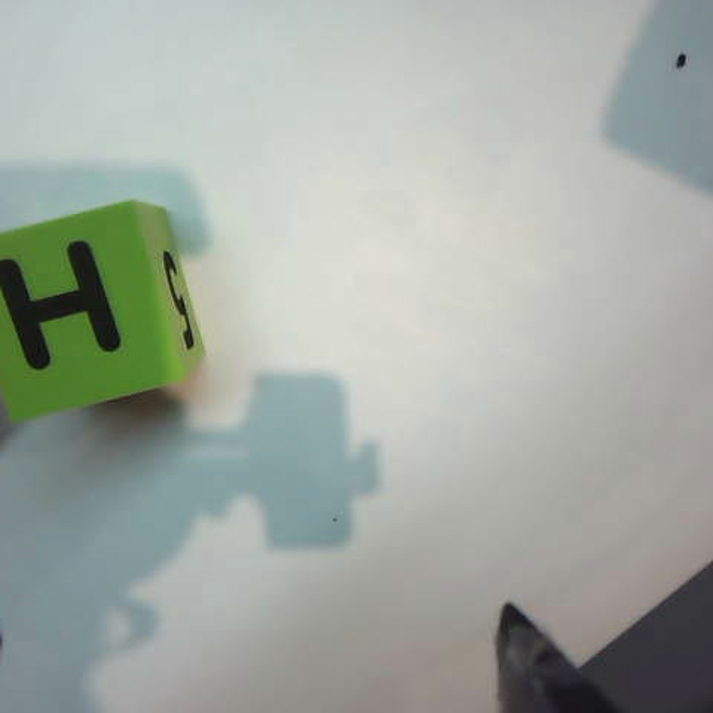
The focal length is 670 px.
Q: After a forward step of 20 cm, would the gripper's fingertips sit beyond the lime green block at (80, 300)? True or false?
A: true
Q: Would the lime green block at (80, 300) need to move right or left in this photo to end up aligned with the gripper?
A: right
